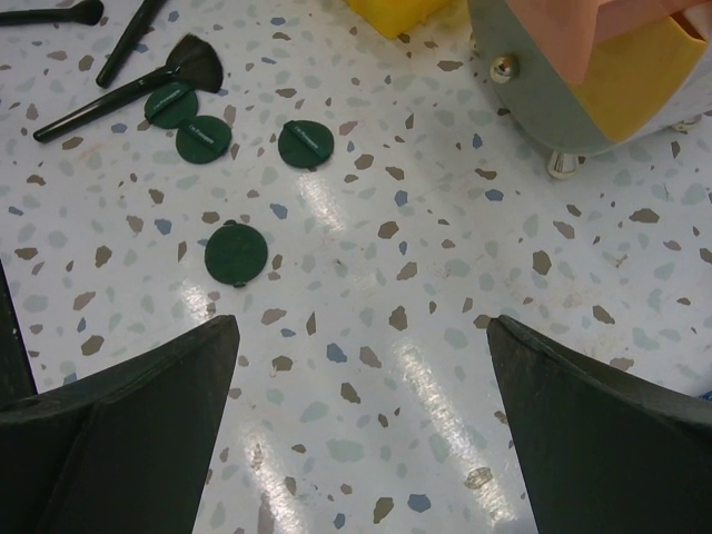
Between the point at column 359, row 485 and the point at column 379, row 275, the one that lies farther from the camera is the point at column 379, row 275.
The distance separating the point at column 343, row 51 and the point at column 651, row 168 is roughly 31.3 centimeters.
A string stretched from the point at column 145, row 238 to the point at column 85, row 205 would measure 7.1 centimeters.
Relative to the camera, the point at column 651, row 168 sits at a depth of 38.7 centimeters.
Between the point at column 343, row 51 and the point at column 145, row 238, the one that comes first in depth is the point at column 145, row 238.
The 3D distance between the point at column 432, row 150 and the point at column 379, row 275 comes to 13.0 centimeters.
